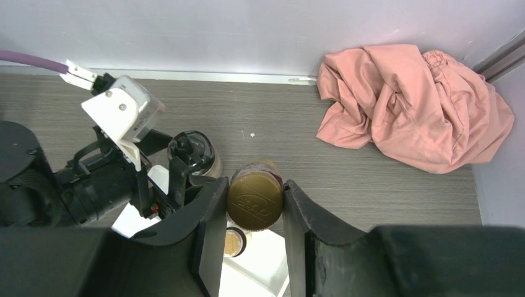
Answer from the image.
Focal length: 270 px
**Question:** Planning a pinch grasp on the pink cloth: how wide is it? (in centimetres)
**Answer:** 17.8cm

**Question:** In the real world, how long is the pink cloth? (in centimetres)
**Answer:** 32.0cm

